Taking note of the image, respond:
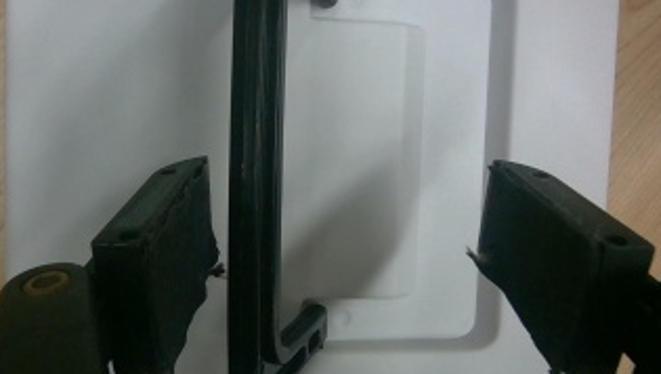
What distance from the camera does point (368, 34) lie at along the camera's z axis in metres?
0.136

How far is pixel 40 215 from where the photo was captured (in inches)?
4.29

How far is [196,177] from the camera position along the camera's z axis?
0.303ft

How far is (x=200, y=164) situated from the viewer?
9.6 cm

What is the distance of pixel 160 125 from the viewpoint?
0.113 metres

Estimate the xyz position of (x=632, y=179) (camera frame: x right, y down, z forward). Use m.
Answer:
(0.110, -0.003, 0.171)

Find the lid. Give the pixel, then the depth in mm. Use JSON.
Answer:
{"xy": [93, 59], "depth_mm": 107}

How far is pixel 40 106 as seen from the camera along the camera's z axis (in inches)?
4.85

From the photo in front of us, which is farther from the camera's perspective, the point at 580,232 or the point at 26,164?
the point at 26,164

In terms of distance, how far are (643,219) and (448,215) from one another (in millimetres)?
85

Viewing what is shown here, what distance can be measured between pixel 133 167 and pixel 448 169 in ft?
0.298

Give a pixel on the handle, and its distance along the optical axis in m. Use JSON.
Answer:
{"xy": [254, 188], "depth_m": 0.084}

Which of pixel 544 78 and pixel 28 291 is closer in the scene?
pixel 28 291

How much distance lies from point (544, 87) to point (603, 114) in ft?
0.068

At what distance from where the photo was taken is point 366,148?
138 mm

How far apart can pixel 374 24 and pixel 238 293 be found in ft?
0.295

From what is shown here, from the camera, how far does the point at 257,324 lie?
87mm

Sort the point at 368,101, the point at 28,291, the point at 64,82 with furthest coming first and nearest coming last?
the point at 368,101 > the point at 64,82 > the point at 28,291

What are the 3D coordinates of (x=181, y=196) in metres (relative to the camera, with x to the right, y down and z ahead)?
(-0.028, 0.002, 0.085)
